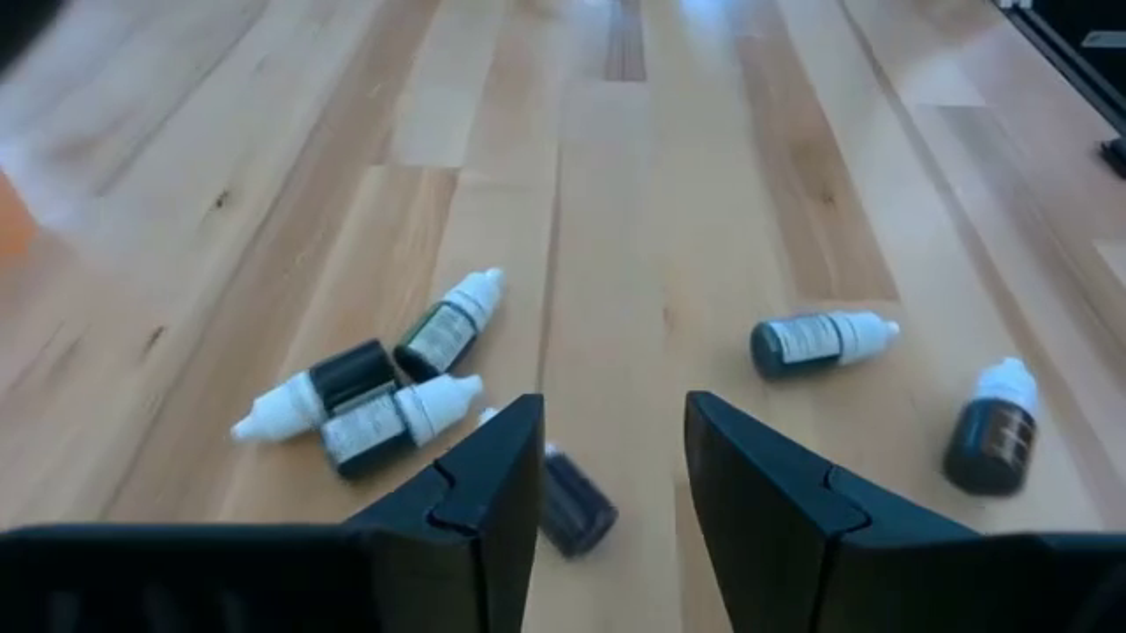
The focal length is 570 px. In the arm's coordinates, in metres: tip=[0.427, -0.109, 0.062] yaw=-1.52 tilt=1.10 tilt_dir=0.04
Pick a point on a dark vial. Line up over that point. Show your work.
Dark vial: pixel (987, 459)
Spot straight below the gripper: (602, 530)
Error right in the image ≈ 0.107 m
Error up in the image ≈ 0.019 m
Image right, in the arm's axes = (cos(yaw), sin(yaw)) = (cos(-1.52), sin(-1.52)) = (0.051, -0.999)
Image up, in the arm's axes = (-sin(yaw), cos(yaw)) = (0.999, 0.051)
Move = error right · image right + error up · image up = 0.107 · (0.051, -0.999) + 0.019 · (0.999, 0.051) = (0.024, -0.106) m
New position = tip + move = (0.427, -0.109) + (0.024, -0.106) = (0.451, -0.215) m
Length of the move = √(0.024² + (-0.106)²) = 0.109 m
Lined up before the move (within 0.02 m)? 0.109 ≥ 0.02, so no
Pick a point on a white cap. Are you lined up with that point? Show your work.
White cap: pixel (435, 401)
Spot straight below the gripper: (602, 530)
Error right in the image ≈ -0.048 m
Error up in the image ≈ 0.036 m
Image right, in the arm's axes = (cos(yaw), sin(yaw)) = (cos(-1.52), sin(-1.52)) = (0.051, -0.999)
Image up, in the arm's axes = (-sin(yaw), cos(yaw)) = (0.999, 0.051)
Move = error right · image right + error up · image up = -0.048 · (0.051, -0.999) + 0.036 · (0.999, 0.051) = (0.034, 0.050) m
New position = tip + move = (0.427, -0.109) + (0.034, 0.050) = (0.461, -0.059) m
Length of the move = √(0.034² + 0.050²) = 0.060 m
Lined up (within 0.02 m)? 0.060 ≥ 0.02, so no
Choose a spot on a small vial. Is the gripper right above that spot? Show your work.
Small vial: pixel (803, 343)
Spot straight below the gripper: (602, 530)
Error right in the image ≈ 0.065 m
Error up in the image ≈ 0.057 m
Image right, in the arm's axes = (cos(yaw), sin(yaw)) = (cos(-1.52), sin(-1.52)) = (0.051, -0.999)
Image up, in the arm's axes = (-sin(yaw), cos(yaw)) = (0.999, 0.051)
Move = error right · image right + error up · image up = 0.065 · (0.051, -0.999) + 0.057 · (0.999, 0.051) = (0.060, -0.062) m
New position = tip + move = (0.427, -0.109) + (0.060, -0.062) = (0.487, -0.171) m
Length of the move = √(0.060² + (-0.062)²) = 0.086 m
Lined up (within 0.02 m)? 0.086 ≥ 0.02, so no
